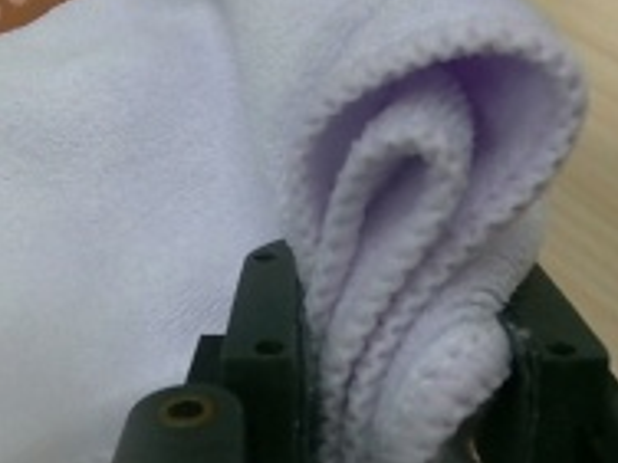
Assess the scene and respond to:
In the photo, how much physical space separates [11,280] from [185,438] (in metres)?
0.090

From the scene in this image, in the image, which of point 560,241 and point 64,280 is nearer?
point 64,280

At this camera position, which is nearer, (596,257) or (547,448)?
(547,448)

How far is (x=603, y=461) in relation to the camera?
0.226 ft

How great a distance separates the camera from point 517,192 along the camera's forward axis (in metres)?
0.080

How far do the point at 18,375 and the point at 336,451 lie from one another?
6.9cm

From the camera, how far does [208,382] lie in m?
0.083

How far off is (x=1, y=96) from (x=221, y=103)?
0.167 ft

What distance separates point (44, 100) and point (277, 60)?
0.078m

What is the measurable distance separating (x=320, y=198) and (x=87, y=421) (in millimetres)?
61

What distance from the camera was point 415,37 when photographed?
0.077 m

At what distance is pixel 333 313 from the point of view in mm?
87

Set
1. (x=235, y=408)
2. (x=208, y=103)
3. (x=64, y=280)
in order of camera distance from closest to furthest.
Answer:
(x=235, y=408), (x=64, y=280), (x=208, y=103)

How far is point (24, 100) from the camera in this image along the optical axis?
16.7cm

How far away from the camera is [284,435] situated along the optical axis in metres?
0.076

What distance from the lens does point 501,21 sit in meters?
0.074

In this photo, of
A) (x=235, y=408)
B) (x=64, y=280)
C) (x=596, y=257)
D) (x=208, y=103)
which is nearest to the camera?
(x=235, y=408)

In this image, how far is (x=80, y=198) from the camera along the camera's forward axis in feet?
0.513

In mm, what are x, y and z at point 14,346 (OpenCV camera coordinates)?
(-54, 21, 131)

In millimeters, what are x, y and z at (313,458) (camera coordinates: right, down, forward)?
(1, 27, 85)

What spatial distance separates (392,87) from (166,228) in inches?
3.14

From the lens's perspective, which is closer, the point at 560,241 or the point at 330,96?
the point at 330,96

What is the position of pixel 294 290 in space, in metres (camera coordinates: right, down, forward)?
(-0.002, 0.007, 0.089)
